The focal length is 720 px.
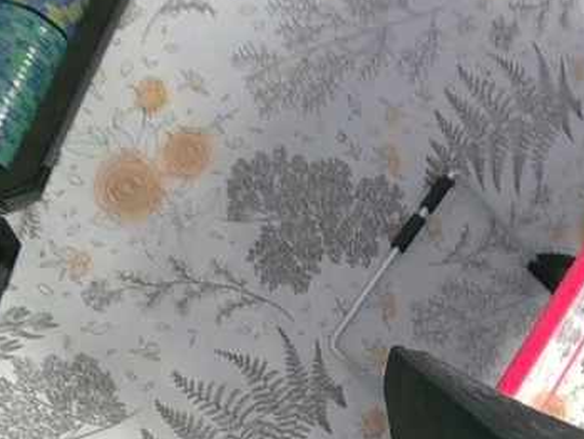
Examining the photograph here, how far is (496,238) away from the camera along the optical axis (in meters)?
0.529

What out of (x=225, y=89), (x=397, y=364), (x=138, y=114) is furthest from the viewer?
(x=225, y=89)

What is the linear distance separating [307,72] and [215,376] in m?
0.197

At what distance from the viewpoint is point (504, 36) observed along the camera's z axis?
1.789 ft

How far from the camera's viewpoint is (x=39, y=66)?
0.324 metres

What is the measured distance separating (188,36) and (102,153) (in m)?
0.088

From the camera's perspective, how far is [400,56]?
0.501 metres

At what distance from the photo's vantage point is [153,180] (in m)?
0.412

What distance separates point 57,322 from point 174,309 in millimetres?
68

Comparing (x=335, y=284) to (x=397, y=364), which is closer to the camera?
(x=397, y=364)

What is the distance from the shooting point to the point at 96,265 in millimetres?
392

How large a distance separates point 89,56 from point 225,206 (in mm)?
126

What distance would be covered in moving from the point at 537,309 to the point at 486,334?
5.1 centimetres

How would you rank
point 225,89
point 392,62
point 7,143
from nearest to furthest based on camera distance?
point 7,143, point 225,89, point 392,62

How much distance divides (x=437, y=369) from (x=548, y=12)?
1.634 feet

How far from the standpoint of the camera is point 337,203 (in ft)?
1.540

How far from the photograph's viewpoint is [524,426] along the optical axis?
4.03 inches

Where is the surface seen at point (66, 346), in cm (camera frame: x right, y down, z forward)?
(-12.5, 6.9, 38.1)

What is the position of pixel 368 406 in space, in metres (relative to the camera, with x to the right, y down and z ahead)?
(0.049, 0.122, 0.471)

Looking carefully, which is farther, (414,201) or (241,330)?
(414,201)

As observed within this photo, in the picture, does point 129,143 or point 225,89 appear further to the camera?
point 225,89

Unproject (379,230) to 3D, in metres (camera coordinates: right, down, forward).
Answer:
(0.055, 0.008, 0.483)

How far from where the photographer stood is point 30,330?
37.2 cm
